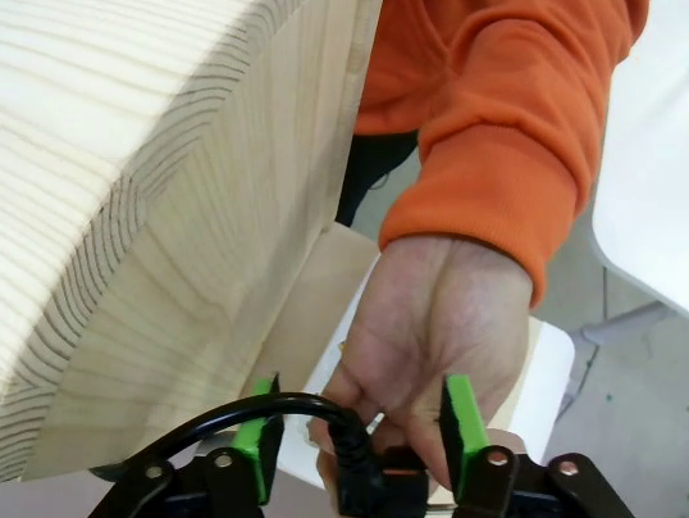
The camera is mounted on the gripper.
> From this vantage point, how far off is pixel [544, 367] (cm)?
36.7
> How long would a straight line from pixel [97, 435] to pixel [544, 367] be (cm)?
35.5
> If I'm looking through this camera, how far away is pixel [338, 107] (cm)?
22.6
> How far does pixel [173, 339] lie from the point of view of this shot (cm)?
14.5
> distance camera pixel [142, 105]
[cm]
7.8
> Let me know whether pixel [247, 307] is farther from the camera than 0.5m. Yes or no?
No
